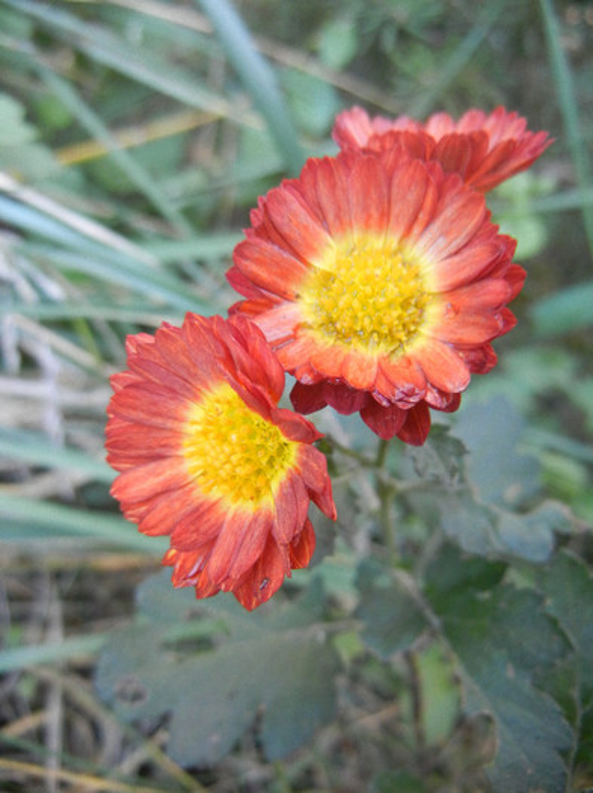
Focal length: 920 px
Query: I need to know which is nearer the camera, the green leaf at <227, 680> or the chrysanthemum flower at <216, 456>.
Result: chrysanthemum flower
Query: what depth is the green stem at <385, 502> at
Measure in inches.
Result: 6
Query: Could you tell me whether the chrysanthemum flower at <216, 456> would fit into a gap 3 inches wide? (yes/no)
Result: Yes.
